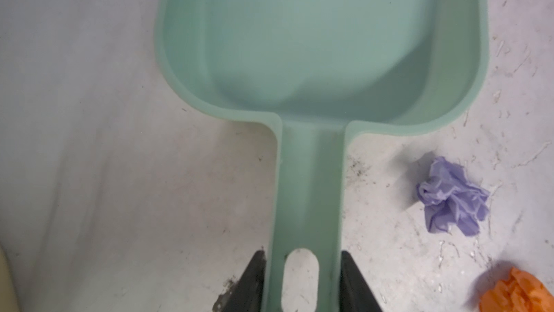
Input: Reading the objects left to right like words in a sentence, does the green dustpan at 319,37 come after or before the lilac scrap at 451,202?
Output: before
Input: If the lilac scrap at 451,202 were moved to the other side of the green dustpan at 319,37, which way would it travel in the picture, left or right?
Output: left
